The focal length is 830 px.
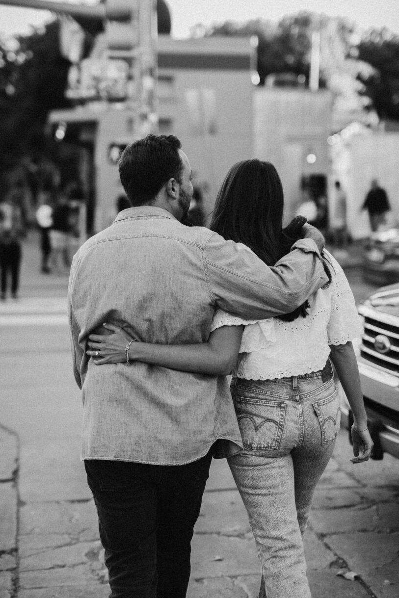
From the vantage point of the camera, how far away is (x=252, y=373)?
2568mm

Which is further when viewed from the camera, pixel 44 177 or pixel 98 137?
pixel 44 177

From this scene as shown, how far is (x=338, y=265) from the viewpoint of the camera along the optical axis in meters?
2.76

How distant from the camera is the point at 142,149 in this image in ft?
8.00

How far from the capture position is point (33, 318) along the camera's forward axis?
1228 cm

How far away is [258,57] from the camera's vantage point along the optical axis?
5232 cm

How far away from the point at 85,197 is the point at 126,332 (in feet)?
87.6

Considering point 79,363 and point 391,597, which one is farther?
point 391,597

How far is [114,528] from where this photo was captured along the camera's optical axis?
2.41 metres

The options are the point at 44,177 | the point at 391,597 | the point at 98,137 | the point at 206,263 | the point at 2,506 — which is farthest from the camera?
the point at 44,177

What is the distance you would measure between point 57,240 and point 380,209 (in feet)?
25.4

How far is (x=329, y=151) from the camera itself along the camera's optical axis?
2748 centimetres

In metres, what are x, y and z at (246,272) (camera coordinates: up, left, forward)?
(0.08, -0.14, 2.38)

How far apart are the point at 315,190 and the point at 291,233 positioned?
79.8 ft

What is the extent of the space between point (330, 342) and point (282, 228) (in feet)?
1.34

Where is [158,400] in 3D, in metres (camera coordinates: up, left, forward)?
(-0.29, 0.12, 2.38)

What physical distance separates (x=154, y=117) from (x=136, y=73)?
768mm

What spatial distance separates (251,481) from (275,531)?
6.4 inches

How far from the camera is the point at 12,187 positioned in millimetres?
48174

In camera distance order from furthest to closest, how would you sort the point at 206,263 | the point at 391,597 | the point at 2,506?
the point at 2,506
the point at 391,597
the point at 206,263

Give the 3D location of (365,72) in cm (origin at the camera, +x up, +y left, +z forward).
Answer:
(1485, -1089, 5420)

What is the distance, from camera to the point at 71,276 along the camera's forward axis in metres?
2.51
